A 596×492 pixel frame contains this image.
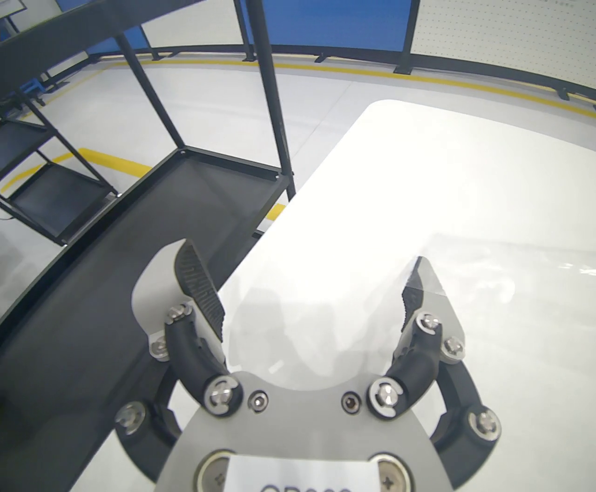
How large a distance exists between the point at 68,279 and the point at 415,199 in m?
0.680

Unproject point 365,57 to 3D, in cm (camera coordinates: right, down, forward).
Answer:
(49.1, -152.7, 172.9)

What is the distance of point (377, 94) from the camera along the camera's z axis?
1489 millimetres

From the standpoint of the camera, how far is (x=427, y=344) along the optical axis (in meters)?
0.075

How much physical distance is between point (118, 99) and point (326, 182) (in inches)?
104.78

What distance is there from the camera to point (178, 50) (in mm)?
2207

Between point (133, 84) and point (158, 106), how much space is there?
229.8cm

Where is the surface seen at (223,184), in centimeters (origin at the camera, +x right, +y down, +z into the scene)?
(-20.5, -15.6, 56.0)

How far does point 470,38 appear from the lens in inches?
53.72

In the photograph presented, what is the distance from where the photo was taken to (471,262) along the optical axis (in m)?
0.158

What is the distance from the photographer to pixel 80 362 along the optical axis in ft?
1.173

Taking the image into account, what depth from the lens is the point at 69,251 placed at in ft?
1.580

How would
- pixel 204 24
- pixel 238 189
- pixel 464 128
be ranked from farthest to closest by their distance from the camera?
pixel 204 24 → pixel 238 189 → pixel 464 128

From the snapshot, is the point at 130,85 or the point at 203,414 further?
the point at 130,85

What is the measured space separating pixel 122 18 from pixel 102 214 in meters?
0.514

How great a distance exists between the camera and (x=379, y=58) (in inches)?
66.64

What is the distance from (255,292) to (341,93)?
1.788 m

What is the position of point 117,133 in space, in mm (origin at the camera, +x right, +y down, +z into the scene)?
(-1366, -823, 1542)

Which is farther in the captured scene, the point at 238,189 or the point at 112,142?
the point at 112,142

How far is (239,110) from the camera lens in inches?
60.24

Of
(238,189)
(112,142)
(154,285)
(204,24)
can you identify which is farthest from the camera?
(204,24)

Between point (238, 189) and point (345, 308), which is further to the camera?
point (238, 189)

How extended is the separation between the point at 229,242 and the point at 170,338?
0.404 metres
